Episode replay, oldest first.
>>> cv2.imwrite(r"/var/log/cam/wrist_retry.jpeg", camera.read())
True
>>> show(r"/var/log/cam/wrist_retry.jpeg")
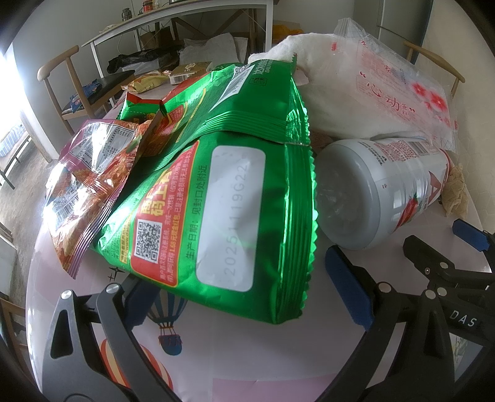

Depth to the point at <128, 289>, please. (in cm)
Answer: 6.8
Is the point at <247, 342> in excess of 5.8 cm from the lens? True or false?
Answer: True
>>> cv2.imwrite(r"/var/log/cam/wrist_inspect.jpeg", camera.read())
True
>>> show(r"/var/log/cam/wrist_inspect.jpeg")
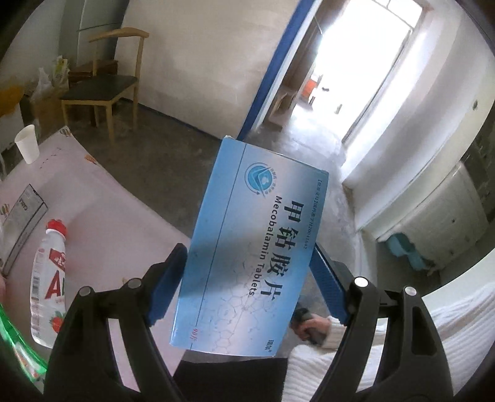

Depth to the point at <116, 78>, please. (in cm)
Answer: 78.8
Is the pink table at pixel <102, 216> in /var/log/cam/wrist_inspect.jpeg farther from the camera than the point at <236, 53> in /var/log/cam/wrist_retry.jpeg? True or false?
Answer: False
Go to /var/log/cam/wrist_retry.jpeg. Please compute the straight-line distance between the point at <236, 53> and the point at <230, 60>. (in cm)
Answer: 7.3
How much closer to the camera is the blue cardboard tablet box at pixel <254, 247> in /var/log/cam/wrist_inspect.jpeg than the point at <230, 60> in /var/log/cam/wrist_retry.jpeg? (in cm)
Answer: 102.0
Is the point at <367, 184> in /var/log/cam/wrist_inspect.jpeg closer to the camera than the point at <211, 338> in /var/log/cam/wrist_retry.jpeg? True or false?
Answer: False
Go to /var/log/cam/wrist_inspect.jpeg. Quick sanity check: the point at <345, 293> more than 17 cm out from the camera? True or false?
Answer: False
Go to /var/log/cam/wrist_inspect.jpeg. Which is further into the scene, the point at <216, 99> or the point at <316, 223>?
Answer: point at <216, 99>
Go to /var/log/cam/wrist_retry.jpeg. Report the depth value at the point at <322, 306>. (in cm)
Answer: 11.6
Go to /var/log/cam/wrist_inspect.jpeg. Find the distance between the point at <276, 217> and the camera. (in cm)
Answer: 10.6
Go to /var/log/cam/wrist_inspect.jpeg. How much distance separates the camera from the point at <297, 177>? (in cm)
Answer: 11.1
